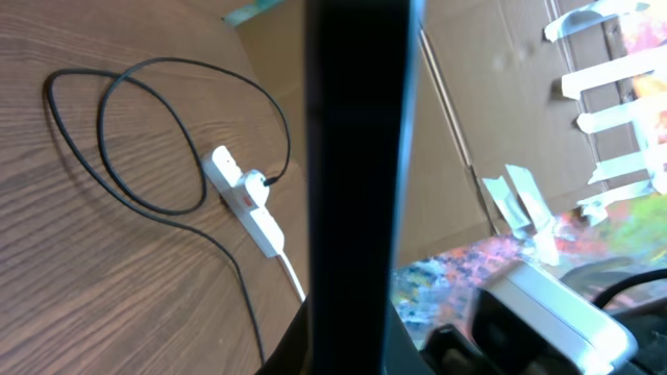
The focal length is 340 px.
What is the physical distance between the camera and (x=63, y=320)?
0.823 ft

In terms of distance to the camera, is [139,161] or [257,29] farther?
[257,29]

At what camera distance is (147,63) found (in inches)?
18.16

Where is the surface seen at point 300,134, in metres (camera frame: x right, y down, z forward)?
(-0.097, -0.152, 0.969)

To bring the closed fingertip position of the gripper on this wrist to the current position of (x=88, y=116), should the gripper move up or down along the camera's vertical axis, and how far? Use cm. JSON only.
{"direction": "up", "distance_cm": 10.7}

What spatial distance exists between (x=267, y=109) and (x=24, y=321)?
0.726 m

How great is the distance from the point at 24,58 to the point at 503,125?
94.3 centimetres

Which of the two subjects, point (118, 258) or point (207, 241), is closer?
point (118, 258)

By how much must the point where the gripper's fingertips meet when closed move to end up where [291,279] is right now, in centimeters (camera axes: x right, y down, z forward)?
(-8.1, 14.0, 54.7)

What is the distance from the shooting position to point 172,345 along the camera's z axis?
13.13 inches

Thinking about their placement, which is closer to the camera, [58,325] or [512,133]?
[58,325]

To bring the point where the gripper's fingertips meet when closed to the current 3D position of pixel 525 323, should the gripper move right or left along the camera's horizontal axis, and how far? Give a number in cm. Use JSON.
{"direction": "right", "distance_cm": 6.9}

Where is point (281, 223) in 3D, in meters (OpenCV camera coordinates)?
(-0.109, 0.073, 0.700)

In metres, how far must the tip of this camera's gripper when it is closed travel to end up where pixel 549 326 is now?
0.077

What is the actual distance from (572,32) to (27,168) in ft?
3.473

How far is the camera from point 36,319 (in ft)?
0.776

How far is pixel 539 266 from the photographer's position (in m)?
0.994

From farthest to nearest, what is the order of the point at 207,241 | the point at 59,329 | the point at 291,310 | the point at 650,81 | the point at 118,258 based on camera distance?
the point at 650,81
the point at 291,310
the point at 207,241
the point at 118,258
the point at 59,329

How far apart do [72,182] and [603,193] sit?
3.783 ft

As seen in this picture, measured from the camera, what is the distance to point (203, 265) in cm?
42.4

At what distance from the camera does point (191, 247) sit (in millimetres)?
415

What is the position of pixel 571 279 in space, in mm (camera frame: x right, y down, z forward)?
(703, 272, 994)

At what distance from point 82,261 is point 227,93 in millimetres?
485

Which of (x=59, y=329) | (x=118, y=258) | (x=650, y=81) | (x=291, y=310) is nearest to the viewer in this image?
(x=59, y=329)

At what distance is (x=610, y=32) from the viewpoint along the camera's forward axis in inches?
31.89

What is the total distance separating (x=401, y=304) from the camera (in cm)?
106.8

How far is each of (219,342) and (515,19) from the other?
0.936m
